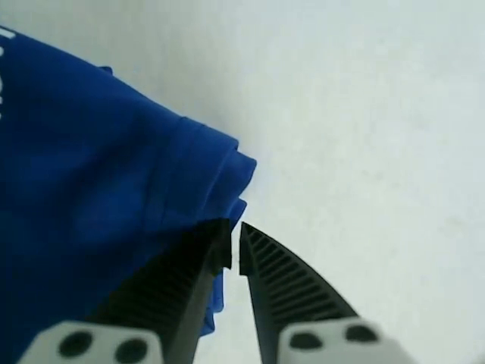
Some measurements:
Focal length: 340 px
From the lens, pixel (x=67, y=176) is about 12 cm away.
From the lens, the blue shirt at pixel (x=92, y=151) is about 12 cm away.
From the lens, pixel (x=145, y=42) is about 13 cm away.
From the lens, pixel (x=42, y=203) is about 12 cm away.
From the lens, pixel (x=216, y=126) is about 14 cm away.
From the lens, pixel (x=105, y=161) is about 12 cm away.
